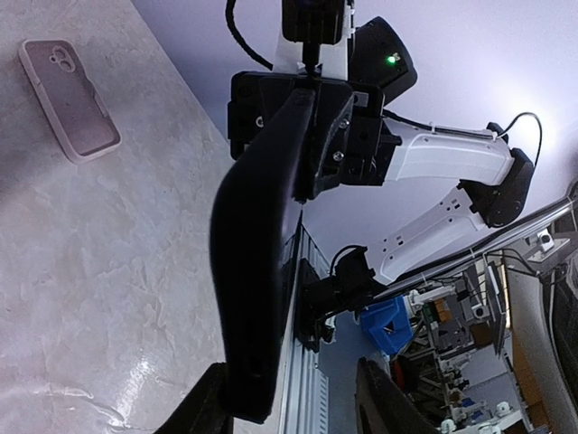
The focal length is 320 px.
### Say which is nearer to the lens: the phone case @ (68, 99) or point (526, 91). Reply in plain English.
It's the phone case @ (68, 99).

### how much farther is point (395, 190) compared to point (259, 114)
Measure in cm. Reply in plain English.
Approximately 50.0 cm.

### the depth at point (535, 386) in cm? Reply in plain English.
The depth is 335.3 cm.

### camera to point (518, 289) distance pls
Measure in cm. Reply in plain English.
Looks like 368.0 cm.

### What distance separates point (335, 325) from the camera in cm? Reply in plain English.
64.5 cm from the camera.

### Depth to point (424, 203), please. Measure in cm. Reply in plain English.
Maybe 71.0 cm.

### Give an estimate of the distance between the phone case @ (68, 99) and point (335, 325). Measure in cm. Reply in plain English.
About 61.3 cm, straight-line.

